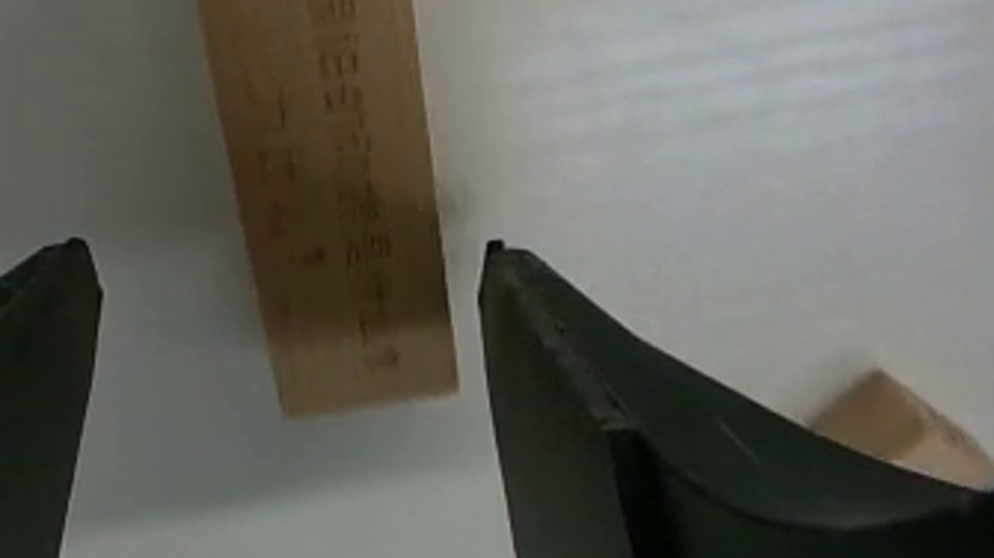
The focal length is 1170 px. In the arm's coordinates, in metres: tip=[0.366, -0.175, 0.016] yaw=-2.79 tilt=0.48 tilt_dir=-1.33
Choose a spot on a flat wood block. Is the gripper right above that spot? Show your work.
Flat wood block: at (318, 84)
Spot straight below the gripper: (282, 273)
Offset right in the picture ≈ 0.005 m
Offset up in the picture ≈ 0.027 m
Picture right, in the arm's axes = (cos(yaw), sin(yaw)) = (cos(-2.79), sin(-2.79)) = (-0.939, -0.344)
Picture up, in the arm's axes = (-sin(yaw), cos(yaw)) = (0.344, -0.939)
Move = offset right × picture right + offset up × picture up = 0.005 × (-0.939, -0.344) + 0.027 × (0.344, -0.939) = (0.005, -0.027) m
Goal = tip + move = (0.366, -0.175) + (0.005, -0.027) = (0.371, -0.202) m
Distance to move = √(0.005² + (-0.027)²) = 0.027 m
Lined up (within 0.02 m)? 0.027 ≥ 0.02, so no
